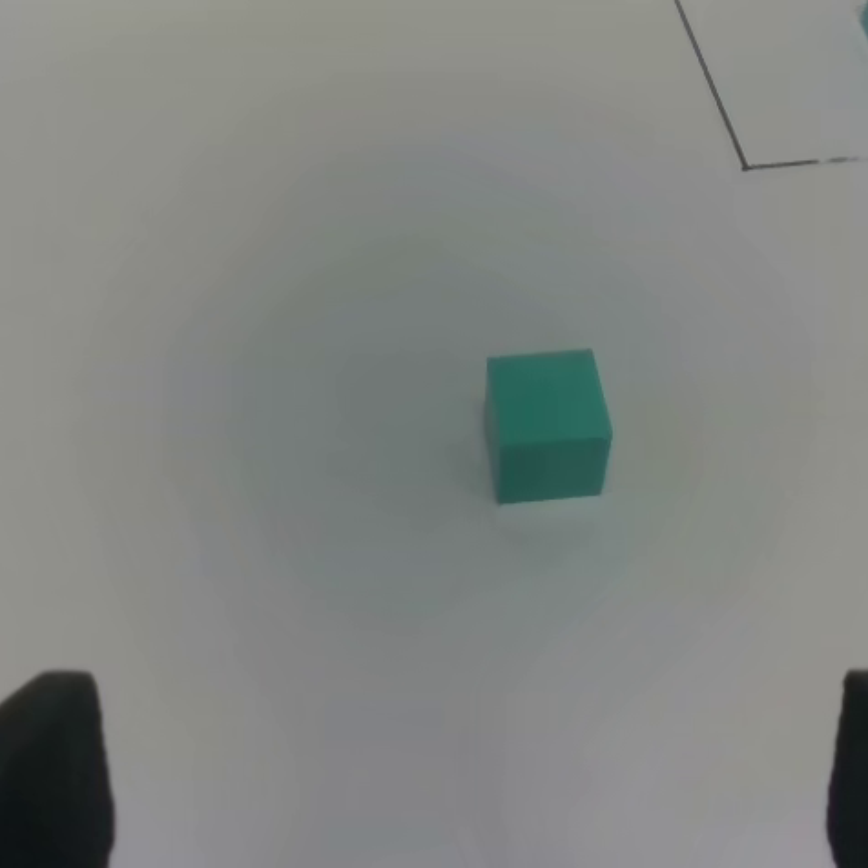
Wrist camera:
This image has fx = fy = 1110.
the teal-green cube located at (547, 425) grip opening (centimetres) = 4.5
